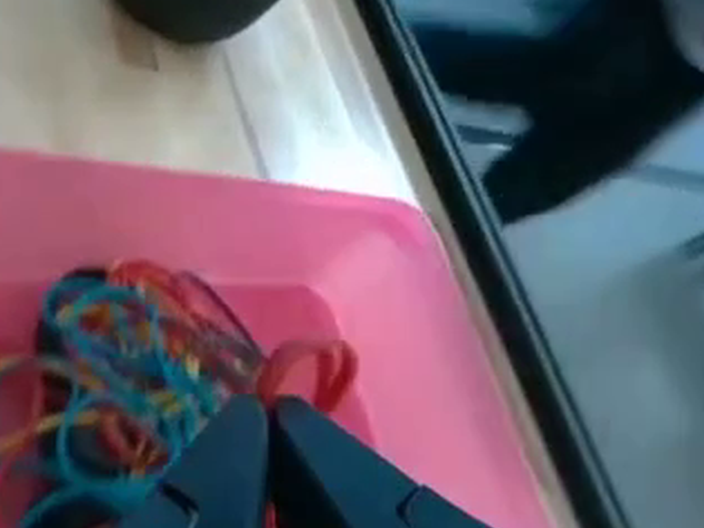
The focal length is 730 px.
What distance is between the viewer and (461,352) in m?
0.319

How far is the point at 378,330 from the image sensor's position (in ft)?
1.150

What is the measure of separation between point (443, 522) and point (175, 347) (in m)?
0.195

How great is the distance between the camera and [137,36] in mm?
381

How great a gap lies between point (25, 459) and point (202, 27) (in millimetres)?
254

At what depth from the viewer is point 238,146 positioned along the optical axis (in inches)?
15.25

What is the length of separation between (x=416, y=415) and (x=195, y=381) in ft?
0.405

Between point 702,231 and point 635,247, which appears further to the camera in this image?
point 702,231

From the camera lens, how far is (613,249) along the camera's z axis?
2610 mm

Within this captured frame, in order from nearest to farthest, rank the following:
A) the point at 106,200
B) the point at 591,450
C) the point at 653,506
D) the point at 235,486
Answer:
the point at 235,486, the point at 106,200, the point at 591,450, the point at 653,506

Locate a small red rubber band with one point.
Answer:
(311, 368)

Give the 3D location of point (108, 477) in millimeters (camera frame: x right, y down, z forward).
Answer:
(-76, 67, 215)

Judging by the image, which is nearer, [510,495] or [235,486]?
[235,486]

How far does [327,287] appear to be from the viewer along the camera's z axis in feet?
1.198

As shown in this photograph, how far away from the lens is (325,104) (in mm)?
457

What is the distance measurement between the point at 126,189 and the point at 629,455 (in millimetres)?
2062

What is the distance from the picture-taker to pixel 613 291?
2.472 m

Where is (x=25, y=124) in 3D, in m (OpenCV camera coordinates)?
(-0.144, -0.063, 0.306)
